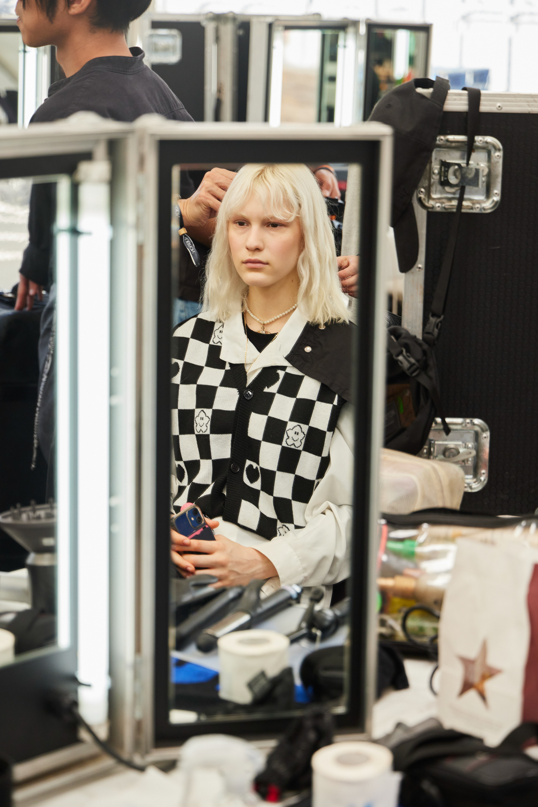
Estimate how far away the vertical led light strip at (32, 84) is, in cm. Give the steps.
Opposite edges: (27, 46), (26, 126)
True size ≈ 30.9 cm
Size in the image = sqrt((27 - 26)^2 + (126 - 46)^2) = 80 px
Focal length ≈ 2050 px
Depth = focal length * true size / size in the image = 2050 * 30.9 / 80 = 791.8 cm
